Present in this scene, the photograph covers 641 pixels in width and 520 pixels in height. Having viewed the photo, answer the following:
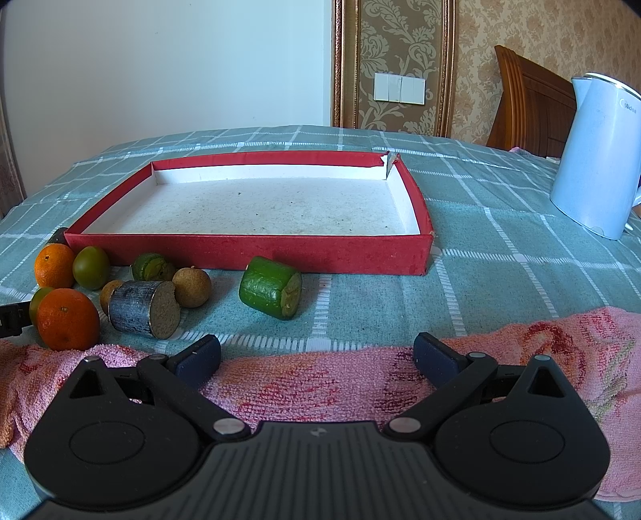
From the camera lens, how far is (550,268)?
0.210 m

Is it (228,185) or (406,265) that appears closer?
(406,265)

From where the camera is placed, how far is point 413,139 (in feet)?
1.792

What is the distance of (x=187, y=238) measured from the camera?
18.4cm

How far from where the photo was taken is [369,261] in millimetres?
193

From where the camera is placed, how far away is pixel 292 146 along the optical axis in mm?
466

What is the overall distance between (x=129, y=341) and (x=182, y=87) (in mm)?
845

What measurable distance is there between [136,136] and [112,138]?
0.090 meters

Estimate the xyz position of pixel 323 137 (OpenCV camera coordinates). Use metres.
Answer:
(0.010, -0.243, 0.525)

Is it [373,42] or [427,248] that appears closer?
[427,248]

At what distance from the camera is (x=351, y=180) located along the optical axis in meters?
0.332

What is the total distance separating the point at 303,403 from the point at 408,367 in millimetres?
50

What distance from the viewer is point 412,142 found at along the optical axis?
52.4cm

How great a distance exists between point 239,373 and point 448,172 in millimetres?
395

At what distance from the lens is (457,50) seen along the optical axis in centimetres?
70.2

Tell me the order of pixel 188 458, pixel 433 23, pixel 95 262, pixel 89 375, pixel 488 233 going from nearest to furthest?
pixel 188 458 < pixel 89 375 < pixel 95 262 < pixel 488 233 < pixel 433 23

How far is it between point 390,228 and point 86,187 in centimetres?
46.8

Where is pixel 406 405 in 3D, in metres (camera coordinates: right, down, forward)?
(0.037, 0.057, 0.111)

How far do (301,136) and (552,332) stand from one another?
1.695ft

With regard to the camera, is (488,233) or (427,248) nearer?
(427,248)

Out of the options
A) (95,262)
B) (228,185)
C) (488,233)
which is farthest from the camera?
(228,185)

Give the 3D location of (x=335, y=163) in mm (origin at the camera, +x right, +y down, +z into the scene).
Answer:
(21, -120, 332)

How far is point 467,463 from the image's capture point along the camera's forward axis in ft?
0.132
